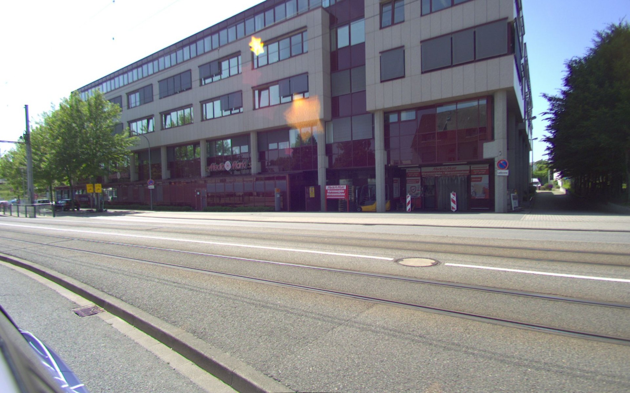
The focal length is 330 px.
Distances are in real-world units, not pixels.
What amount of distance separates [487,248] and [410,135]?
55.3ft

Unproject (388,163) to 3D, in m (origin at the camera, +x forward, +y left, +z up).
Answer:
(23.54, -5.64, 2.22)

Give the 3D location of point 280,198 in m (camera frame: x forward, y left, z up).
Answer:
(26.95, 2.44, -0.23)

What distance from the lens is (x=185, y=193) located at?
34.1 metres

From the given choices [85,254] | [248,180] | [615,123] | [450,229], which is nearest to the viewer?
[85,254]

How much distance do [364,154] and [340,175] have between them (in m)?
3.96

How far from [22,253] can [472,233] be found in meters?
12.5

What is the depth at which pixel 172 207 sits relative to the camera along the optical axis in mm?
35438

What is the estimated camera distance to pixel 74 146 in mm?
31991

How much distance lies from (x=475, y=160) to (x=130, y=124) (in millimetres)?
40281

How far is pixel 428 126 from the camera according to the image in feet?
71.7

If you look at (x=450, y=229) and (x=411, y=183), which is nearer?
(x=450, y=229)

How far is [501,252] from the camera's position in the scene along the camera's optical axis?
6.32 meters

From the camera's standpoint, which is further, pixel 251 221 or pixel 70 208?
pixel 70 208

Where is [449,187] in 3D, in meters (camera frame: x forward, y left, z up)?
(25.88, -11.00, 0.62)

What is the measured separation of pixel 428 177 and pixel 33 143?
42.1m

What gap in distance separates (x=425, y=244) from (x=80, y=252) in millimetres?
8570

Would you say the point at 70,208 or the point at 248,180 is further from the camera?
the point at 70,208

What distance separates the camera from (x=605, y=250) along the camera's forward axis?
613 cm

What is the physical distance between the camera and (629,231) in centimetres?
919

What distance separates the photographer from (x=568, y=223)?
11060 millimetres

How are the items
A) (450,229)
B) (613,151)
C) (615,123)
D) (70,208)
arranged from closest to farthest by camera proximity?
(450,229)
(615,123)
(613,151)
(70,208)

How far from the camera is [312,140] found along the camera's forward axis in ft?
104
